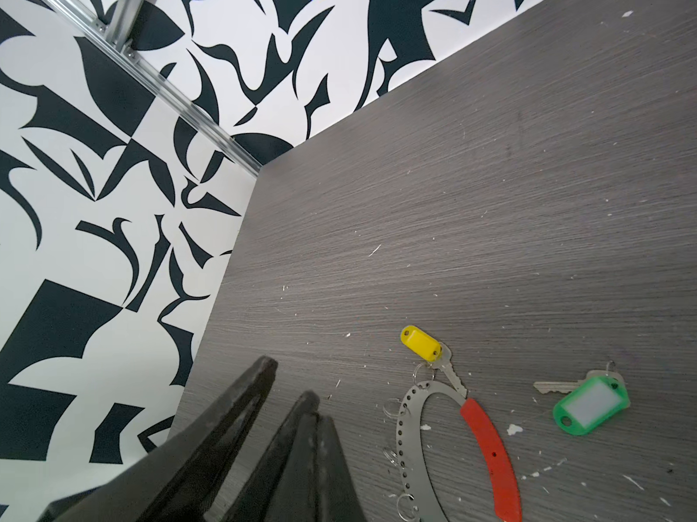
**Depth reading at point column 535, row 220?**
31.5 cm

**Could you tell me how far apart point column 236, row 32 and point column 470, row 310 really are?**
63.7 cm

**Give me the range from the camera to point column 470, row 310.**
31.2 cm

